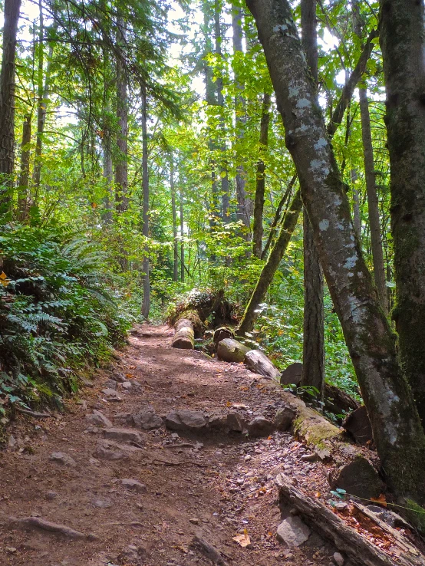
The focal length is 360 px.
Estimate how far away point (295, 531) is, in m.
2.412
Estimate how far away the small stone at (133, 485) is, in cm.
275.4
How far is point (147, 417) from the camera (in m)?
4.023
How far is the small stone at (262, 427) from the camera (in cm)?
408.6
